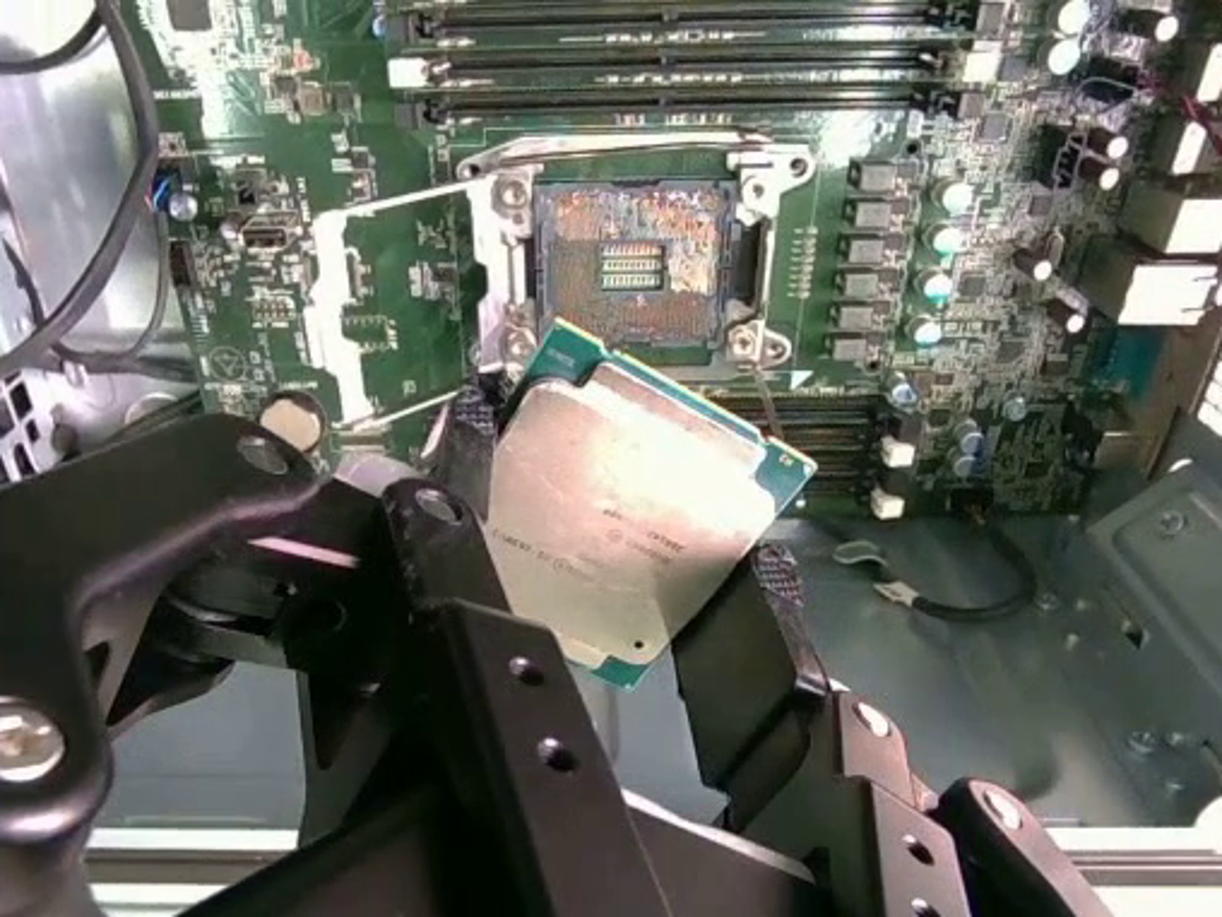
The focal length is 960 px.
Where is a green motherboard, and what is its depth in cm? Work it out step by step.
Location: (840, 215)
Endpoints: (169, 258), (1215, 258)
Span in the image = 1215 - 169 = 1046 px
Real span: about 30.2 cm
Depth = focal length * real span / span in the image = 960 * 30.2 / 1046 = 27.7 cm
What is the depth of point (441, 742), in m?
0.08
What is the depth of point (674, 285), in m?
0.29
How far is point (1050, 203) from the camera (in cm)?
27.8
